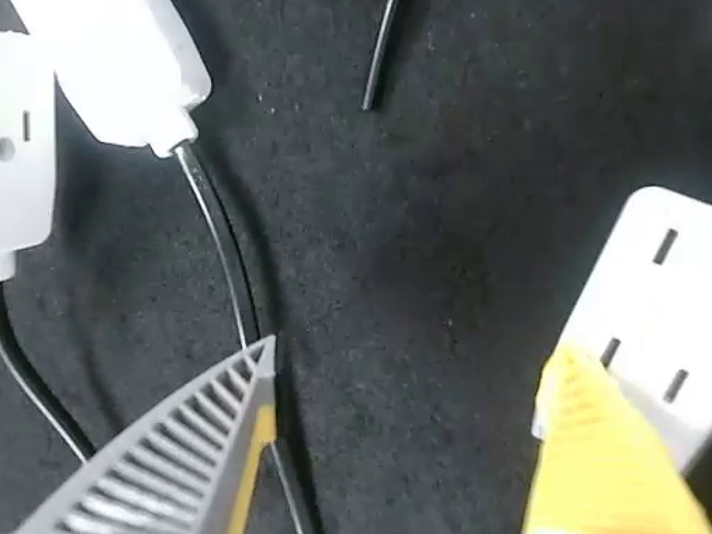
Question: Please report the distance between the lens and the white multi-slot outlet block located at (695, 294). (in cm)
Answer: About 12.5 cm.

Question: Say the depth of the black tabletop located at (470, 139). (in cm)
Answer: About 14.2 cm.

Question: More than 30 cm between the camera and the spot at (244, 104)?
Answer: No.

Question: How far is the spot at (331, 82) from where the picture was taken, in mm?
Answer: About 146 mm.

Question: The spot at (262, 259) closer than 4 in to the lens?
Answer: No.

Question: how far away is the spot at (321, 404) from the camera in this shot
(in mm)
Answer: About 158 mm.

